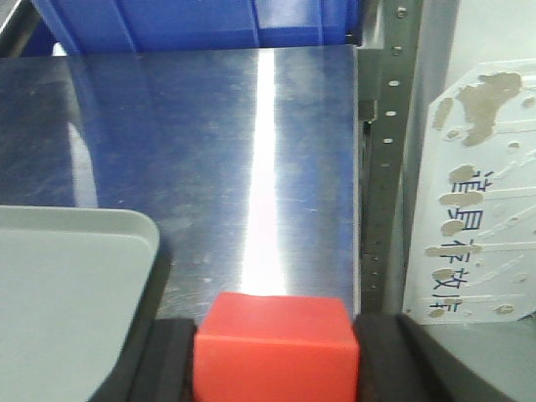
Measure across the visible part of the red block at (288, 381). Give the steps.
Physical size ≈ 3.2 cm
Edge pixels: (194, 381), (356, 381)
Apparent size = 356 - 194 = 162 px
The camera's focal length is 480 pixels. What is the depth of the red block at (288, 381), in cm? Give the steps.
Depth = focal length × physical size / apparent size = 480 × 3.2 / 162 = 9.5 cm
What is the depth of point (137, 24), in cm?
48.3
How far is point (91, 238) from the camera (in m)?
0.339
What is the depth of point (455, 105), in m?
0.711
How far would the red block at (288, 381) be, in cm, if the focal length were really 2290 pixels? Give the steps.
Depth = focal length × physical size / apparent size = 2290 × 3.2 / 162 = 45.2 cm
